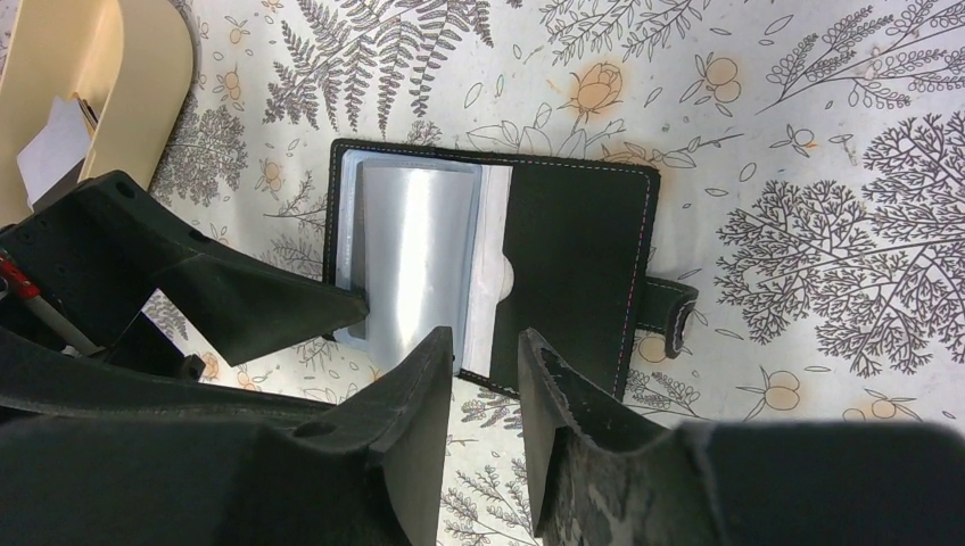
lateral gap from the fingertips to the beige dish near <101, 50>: Left 25.0 cm
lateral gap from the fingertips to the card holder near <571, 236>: Right 3.5 cm
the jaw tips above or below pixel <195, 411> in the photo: Above
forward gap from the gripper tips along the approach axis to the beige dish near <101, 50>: 23.4 cm
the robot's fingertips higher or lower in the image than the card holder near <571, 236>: Lower
